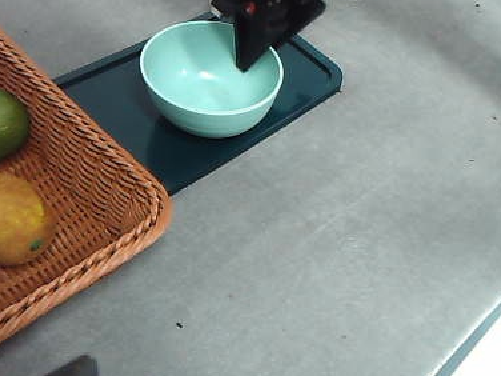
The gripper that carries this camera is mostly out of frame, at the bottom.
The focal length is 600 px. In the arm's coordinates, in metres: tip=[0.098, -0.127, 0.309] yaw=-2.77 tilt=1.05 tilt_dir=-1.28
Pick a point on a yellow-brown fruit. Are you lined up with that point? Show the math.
Yellow-brown fruit: pixel (5, 218)
Going straight down, the gripper lands: below the image
Offset right in the image ≈ -0.182 m
Offset up in the image ≈ 0.202 m
Image right, in the arm's axes = (cos(yaw), sin(yaw)) = (cos(-2.77), sin(-2.77)) = (-0.932, -0.363)
Image up, in the arm's axes = (-sin(yaw), cos(yaw)) = (0.363, -0.932)
Move = offset right × image right + offset up × image up = -0.182 × (-0.932, -0.363) + 0.202 × (0.363, -0.932) = (0.243, -0.122) m
New position = tip + move = (0.098, -0.127) + (0.243, -0.122) = (0.341, -0.249) m
Distance to move = √(0.243² + (-0.122)²) = 0.272 m
Lined up (within 0.02 m)? 0.272 ≥ 0.02, so no
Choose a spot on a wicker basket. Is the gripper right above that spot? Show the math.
Wicker basket: pixel (87, 171)
Going straight down, the gripper lands: below the image
Offset right in the image ≈ -0.147 m
Offset up in the image ≈ 0.263 m
Image right, in the arm's axes = (cos(yaw), sin(yaw)) = (cos(-2.77), sin(-2.77)) = (-0.932, -0.363)
Image up, in the arm's axes = (-sin(yaw), cos(yaw)) = (0.363, -0.932)
Move = offset right × image right + offset up × image up = -0.147 × (-0.932, -0.363) + 0.263 × (0.363, -0.932) = (0.232, -0.192) m
New position = tip + move = (0.098, -0.127) + (0.232, -0.192) = (0.330, -0.319) m
Distance to move = √(0.232² + (-0.192)²) = 0.301 m
Lined up (within 0.02 m)? 0.301 ≥ 0.02, so no
